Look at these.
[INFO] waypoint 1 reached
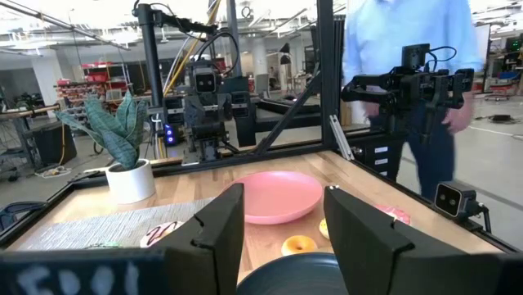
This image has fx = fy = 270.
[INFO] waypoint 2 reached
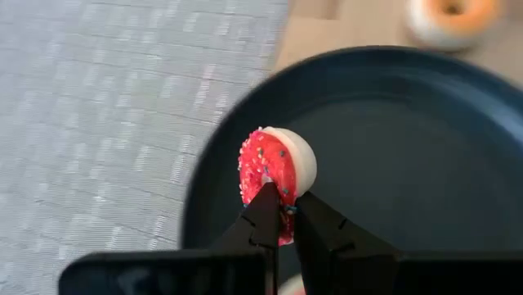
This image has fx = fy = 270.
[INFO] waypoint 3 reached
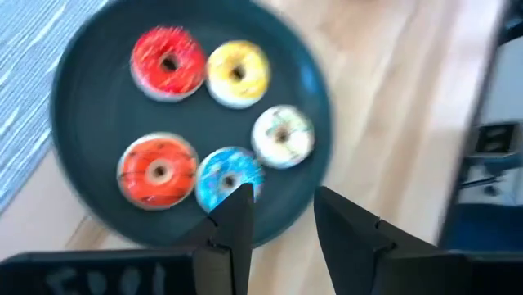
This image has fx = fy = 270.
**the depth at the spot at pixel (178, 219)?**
19.2 cm, roughly.

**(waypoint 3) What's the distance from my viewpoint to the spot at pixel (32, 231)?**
I'd estimate 17.3 cm.

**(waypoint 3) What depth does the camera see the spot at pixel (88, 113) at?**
Roughly 17.8 cm from the viewpoint.

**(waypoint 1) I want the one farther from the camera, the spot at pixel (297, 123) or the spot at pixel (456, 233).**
The spot at pixel (297, 123) is deeper.

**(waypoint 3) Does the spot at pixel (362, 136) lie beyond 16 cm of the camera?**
Yes.

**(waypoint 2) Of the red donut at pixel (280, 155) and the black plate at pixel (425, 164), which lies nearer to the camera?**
The red donut is closer to the camera.

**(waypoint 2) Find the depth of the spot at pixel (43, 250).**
About 18.7 cm.

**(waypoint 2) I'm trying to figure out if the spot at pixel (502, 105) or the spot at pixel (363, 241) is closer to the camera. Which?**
The spot at pixel (363, 241) sits closer.

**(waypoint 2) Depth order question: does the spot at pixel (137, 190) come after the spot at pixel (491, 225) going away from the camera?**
Yes.

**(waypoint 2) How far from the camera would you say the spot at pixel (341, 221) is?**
Depth: 7.4 cm.

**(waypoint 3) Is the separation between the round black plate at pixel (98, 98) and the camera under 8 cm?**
No.

